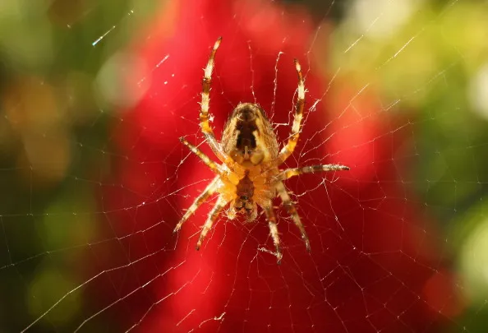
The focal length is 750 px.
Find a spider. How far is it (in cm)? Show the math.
Pixel: (250, 164)
Opposite edges: (220, 37), (278, 262)
Size in the image = √((278 − 220)² + (262 − 37)²) = 232 px
Actual size ≈ 2.6 cm
Depth = focal length × actual size ÷ size in the image = 750 × 2.6 ÷ 232 = 8.4 cm
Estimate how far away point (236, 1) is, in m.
0.09
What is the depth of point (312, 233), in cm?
7.9
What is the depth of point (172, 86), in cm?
8.2
